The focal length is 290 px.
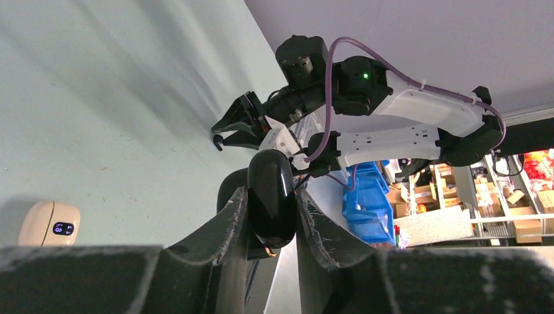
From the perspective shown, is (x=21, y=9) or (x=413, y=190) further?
(x=413, y=190)

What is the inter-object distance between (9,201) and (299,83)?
363 mm

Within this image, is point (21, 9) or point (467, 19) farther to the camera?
point (467, 19)

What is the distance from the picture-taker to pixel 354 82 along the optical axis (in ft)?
1.431

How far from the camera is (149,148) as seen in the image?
0.417 meters

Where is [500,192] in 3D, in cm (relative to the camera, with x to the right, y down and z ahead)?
(268.6, 42.1, 347.0)

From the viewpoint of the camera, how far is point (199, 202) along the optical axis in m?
0.474

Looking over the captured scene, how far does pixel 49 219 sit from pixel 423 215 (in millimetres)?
3963

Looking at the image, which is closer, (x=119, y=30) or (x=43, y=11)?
(x=43, y=11)

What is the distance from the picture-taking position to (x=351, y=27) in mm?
748

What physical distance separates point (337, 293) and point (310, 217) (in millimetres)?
50

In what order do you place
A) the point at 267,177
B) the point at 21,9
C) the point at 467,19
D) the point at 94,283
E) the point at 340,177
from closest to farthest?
the point at 94,283 → the point at 267,177 → the point at 21,9 → the point at 467,19 → the point at 340,177

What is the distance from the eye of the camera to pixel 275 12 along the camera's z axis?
2.522ft

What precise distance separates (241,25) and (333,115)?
416 millimetres

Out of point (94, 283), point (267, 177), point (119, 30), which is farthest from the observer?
point (119, 30)

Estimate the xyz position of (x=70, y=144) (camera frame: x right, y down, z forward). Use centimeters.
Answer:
(-23.5, -1.4, 33.2)

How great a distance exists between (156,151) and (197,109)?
12.0cm

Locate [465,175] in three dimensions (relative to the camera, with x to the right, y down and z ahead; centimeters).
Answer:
(67.7, 6.7, 103.9)

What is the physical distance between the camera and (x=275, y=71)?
78.8 cm

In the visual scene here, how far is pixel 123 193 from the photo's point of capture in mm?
371

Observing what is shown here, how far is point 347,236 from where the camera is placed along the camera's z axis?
0.086 m

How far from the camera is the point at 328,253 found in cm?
6.9

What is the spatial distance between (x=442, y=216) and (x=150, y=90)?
12.785 feet
